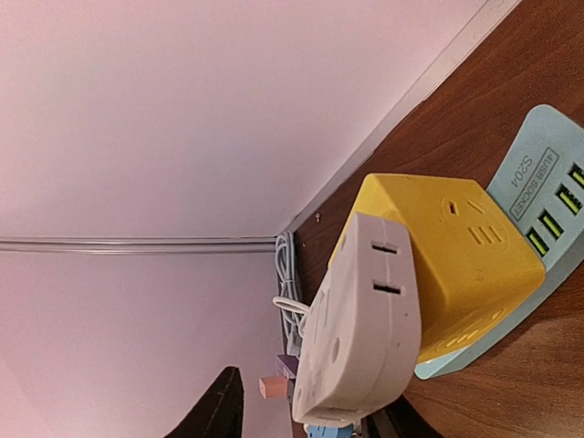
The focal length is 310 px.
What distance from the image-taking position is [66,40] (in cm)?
14.6

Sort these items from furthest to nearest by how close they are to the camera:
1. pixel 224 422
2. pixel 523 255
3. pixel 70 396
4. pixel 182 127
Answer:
pixel 70 396 > pixel 182 127 > pixel 523 255 > pixel 224 422

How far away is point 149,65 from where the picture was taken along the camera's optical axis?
189 mm

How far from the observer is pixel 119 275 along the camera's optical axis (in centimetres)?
61.0

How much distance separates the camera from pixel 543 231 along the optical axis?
0.09 meters

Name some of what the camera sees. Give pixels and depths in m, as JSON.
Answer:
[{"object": "teal power strip", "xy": [547, 192], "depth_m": 0.090}, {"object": "white plug", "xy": [360, 319], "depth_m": 0.060}, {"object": "yellow cube socket", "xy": [447, 265], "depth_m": 0.077}]

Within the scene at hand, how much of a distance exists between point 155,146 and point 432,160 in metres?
0.26

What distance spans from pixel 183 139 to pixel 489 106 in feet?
0.87

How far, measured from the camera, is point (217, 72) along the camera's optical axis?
0.21 meters

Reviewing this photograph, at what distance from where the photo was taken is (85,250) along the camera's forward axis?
59.5cm

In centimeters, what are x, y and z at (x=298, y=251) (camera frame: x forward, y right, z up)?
(50.9, 0.4, -5.7)

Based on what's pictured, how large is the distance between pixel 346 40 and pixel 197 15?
10.0cm

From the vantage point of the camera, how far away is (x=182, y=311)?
2.053 feet

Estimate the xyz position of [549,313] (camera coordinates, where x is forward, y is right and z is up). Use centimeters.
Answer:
(10.9, 12.2, -4.7)

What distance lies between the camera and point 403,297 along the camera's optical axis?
6.5 centimetres

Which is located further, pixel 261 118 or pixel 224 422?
pixel 261 118

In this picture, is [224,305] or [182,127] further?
[224,305]

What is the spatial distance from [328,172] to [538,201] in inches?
11.91
